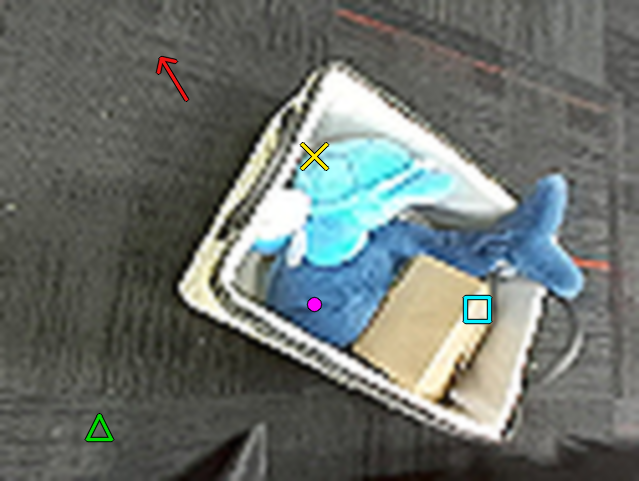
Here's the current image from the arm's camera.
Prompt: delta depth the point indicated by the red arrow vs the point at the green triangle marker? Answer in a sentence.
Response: The offset in depth of the point indicated by the red arrow relative to the point at the green triangle marker is 88 millimetres.

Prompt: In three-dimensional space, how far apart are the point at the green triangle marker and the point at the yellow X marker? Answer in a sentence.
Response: The distance separating the point at the green triangle marker and the point at the yellow X marker is roughly 389 millimetres.

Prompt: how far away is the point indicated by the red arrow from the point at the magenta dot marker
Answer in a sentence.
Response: The distance separating the point at the magenta dot marker and the point indicated by the red arrow is roughly 378 millimetres.

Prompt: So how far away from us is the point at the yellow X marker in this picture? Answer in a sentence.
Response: The picture puts the point at the yellow X marker at a depth of 525 millimetres.

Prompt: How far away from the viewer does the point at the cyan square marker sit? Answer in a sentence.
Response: Relative to the camera, the point at the cyan square marker sits at a depth of 513 millimetres.

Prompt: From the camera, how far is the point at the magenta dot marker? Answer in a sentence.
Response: In this image, the depth of the point at the magenta dot marker is roughly 484 millimetres.

